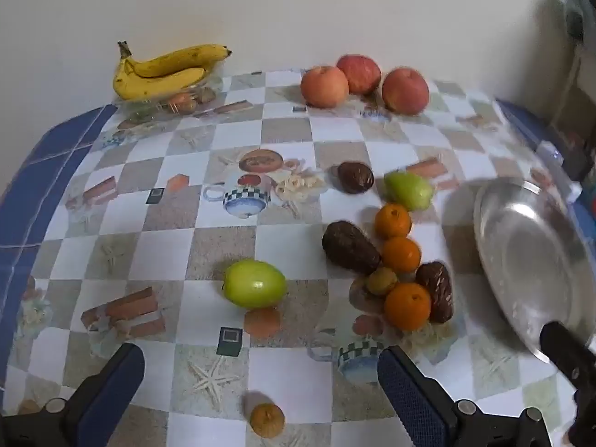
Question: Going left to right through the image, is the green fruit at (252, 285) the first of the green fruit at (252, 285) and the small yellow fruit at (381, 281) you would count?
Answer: Yes

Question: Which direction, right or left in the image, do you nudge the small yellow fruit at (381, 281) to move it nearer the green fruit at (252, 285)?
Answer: Left

